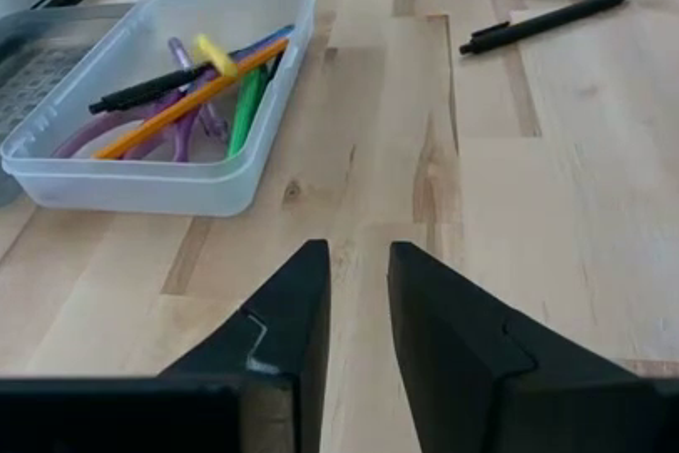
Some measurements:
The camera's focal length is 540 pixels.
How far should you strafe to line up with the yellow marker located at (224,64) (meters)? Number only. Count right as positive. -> -0.063
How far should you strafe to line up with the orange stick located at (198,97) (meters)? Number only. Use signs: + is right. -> -0.075
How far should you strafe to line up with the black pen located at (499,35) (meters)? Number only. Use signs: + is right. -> 0.115
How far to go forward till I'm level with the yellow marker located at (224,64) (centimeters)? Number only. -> 24.3
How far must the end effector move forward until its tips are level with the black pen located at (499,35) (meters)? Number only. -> 0.271
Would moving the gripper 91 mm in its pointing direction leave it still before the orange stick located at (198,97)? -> Yes.
